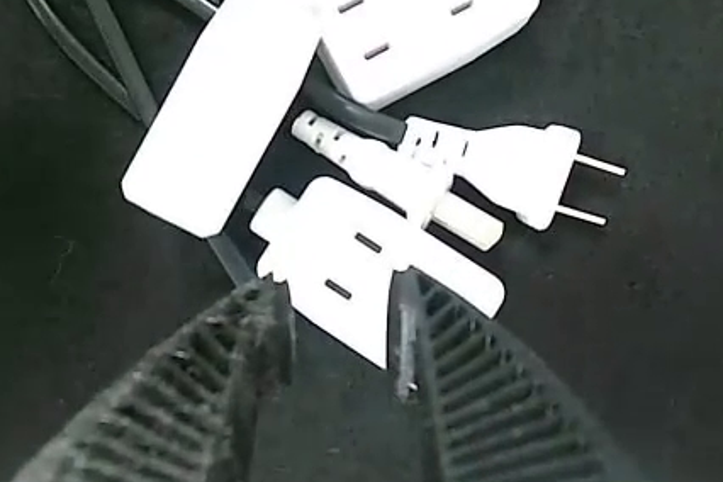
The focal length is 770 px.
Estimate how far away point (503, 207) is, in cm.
18.4
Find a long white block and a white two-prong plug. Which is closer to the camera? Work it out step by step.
Long white block: pixel (221, 90), depth: about 14.6 cm
White two-prong plug: pixel (504, 167), depth: about 17.1 cm
Comparison: 14.6 < 17.1
Closer to the camera: long white block
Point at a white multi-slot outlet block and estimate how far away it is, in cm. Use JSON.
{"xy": [426, 5], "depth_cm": 17.0}
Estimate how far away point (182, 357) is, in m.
0.111
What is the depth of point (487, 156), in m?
0.171
